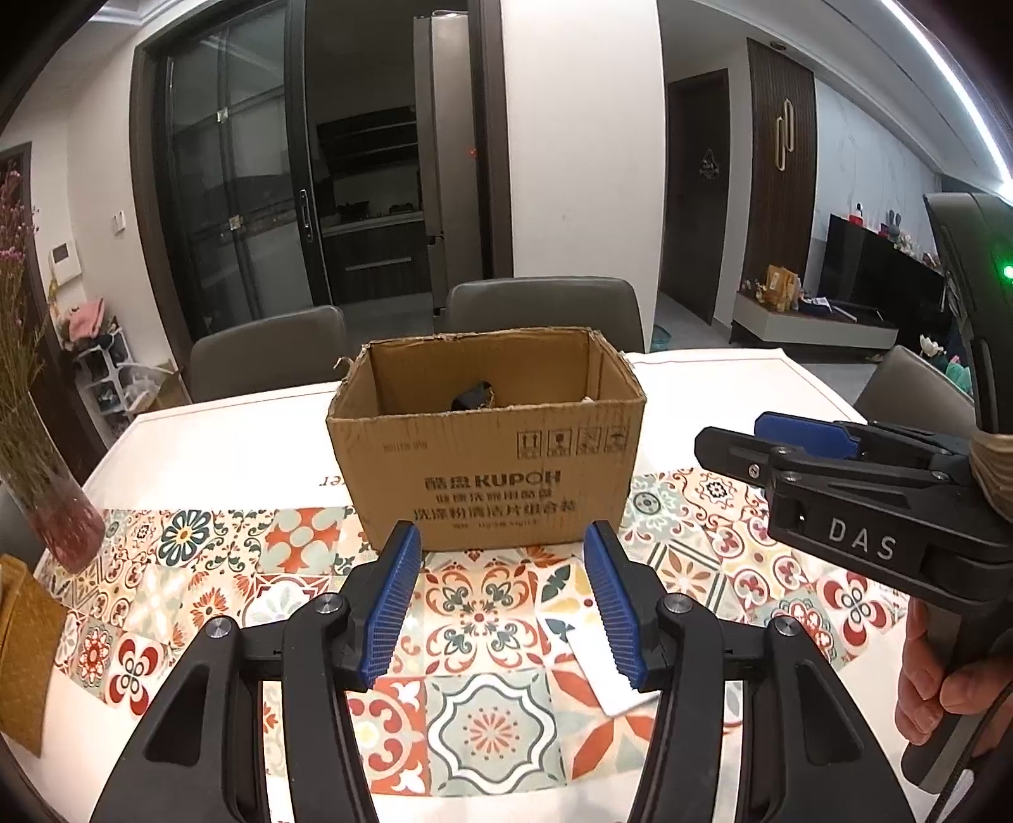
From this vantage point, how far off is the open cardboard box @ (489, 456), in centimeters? 27.6
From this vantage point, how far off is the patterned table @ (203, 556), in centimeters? 32.8
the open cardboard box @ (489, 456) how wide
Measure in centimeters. 22.5
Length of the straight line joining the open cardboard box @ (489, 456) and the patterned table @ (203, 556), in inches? 14.0
